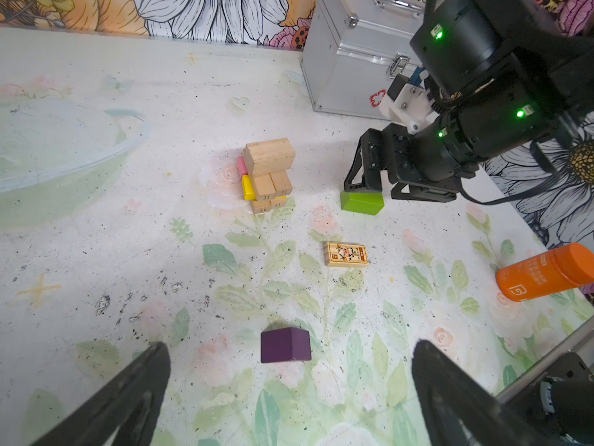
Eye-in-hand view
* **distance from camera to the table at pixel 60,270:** 0.260 metres
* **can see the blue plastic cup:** No
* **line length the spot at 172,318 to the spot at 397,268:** 0.309 metres
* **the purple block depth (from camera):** 0.268 metres
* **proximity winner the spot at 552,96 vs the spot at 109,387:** The spot at 109,387
